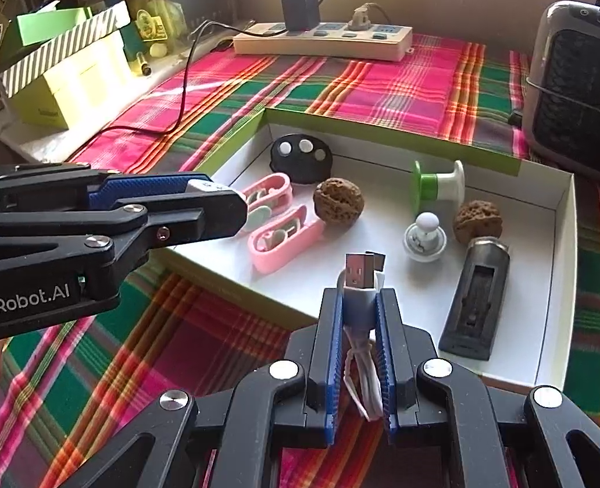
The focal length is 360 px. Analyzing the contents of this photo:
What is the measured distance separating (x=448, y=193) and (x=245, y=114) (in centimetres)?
22.7

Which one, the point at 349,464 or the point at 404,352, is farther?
the point at 349,464

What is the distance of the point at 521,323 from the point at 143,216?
184 millimetres

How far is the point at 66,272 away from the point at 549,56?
0.285 m

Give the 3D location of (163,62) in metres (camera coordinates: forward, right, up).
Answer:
(0.530, -0.247, 0.302)

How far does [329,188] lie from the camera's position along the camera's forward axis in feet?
0.699

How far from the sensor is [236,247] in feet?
0.763

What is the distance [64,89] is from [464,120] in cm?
52.0

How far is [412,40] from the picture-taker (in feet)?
1.325

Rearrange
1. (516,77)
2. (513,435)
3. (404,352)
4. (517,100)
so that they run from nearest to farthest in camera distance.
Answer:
(513,435)
(404,352)
(517,100)
(516,77)

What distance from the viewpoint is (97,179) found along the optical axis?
14.1cm

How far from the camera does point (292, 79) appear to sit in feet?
1.266

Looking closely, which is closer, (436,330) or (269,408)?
(269,408)

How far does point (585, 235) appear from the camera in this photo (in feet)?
0.612

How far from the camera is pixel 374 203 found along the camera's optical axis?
23.6 centimetres

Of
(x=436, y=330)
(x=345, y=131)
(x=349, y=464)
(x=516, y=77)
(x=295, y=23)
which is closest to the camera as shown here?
(x=349, y=464)

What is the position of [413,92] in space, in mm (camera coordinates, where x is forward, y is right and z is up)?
(326, 112, 153)

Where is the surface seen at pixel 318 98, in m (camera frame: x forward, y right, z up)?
(0.342, 0.016, 0.147)

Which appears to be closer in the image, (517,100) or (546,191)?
(546,191)

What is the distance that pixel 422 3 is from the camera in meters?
0.439

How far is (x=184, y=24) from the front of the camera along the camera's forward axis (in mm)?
524

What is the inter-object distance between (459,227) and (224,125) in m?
0.249

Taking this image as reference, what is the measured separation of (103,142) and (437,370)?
16.83 inches
